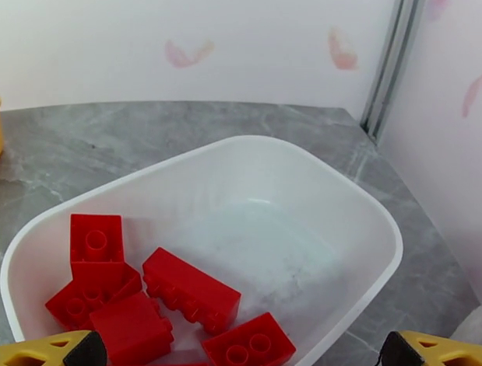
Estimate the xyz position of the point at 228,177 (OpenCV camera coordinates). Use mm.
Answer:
(-10, -5, 278)

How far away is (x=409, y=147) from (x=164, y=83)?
36.4cm

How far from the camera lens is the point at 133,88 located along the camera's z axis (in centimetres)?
43.1

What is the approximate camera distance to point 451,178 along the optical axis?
357 millimetres

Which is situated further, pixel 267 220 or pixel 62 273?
pixel 267 220

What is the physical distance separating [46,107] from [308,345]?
454 millimetres

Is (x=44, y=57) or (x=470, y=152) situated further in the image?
(x=44, y=57)

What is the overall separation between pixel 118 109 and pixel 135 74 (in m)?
0.05

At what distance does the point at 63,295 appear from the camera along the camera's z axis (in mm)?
179

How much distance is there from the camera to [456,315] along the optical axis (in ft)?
0.74

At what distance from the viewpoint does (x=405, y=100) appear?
43.7 centimetres

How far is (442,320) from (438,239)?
10.8 cm

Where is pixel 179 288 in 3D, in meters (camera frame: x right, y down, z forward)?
(-0.037, 0.063, 0.188)

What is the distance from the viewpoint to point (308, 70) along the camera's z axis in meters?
0.46

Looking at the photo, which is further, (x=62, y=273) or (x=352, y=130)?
(x=352, y=130)

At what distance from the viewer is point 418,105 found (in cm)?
41.1

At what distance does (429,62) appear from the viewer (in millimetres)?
377

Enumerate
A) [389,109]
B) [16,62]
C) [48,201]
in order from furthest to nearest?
[389,109], [16,62], [48,201]

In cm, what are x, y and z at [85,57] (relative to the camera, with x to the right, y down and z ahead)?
(-21.2, -17.3, 38.6)

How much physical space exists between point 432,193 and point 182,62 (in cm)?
38.4

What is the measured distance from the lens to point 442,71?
0.36 meters

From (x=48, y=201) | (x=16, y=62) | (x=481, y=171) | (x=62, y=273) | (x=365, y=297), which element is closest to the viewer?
(x=365, y=297)

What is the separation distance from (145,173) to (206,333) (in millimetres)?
114
